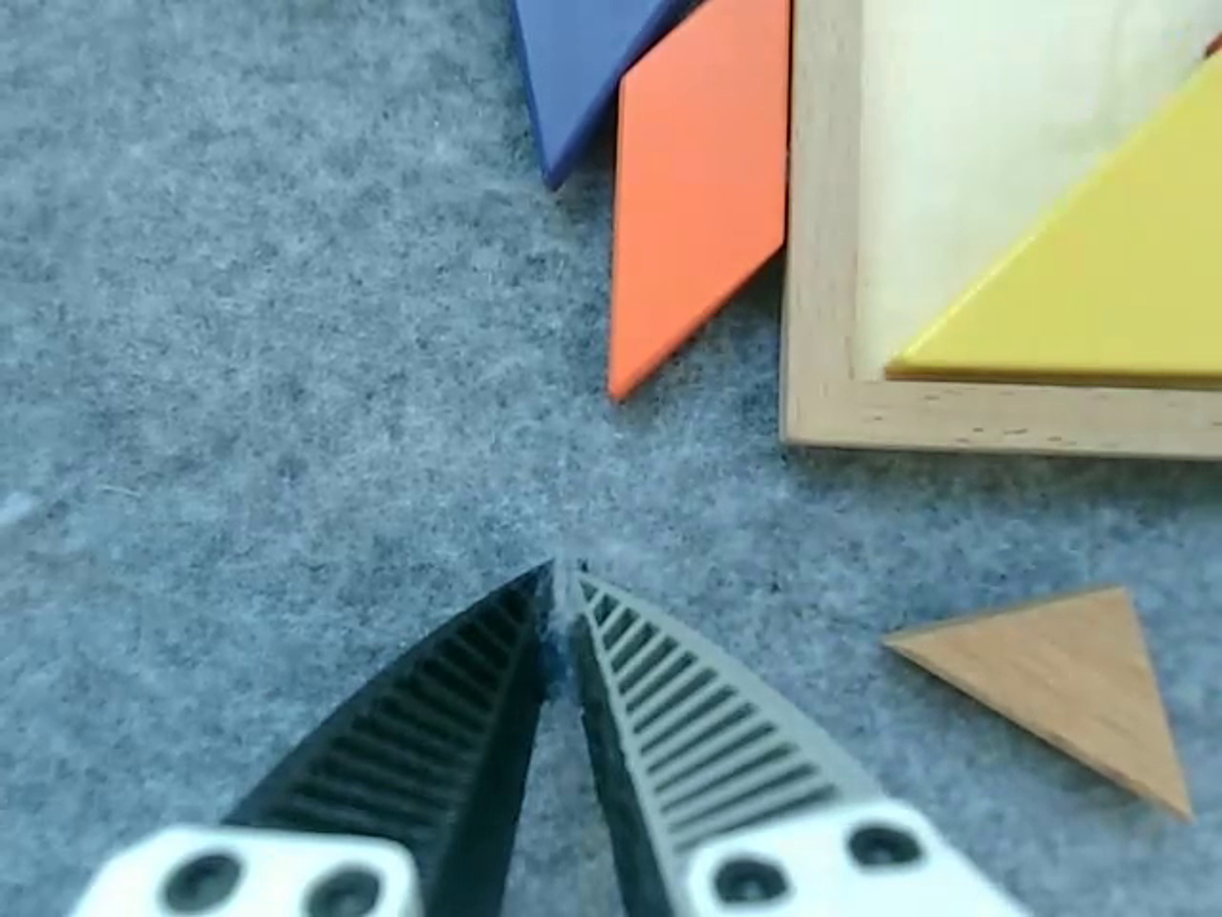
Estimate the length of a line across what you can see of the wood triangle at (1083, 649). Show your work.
Actual size ≈ 2.4 cm
Endpoints: (1033, 735), (1120, 587)
Apparent size = √((1120 - 1033)² + (735 - 587)²) = 172 px
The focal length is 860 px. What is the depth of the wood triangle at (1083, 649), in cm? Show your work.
Distance = focal length · actual size / apparent size = 860 · 2.4 / 172 = 12.0 cm
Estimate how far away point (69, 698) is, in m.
0.133
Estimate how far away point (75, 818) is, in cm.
13.2
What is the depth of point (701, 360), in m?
0.132
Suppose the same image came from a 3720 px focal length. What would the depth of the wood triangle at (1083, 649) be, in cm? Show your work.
Distance = focal length · actual size / apparent size = 3720 · 2.4 / 172 = 51.9 cm
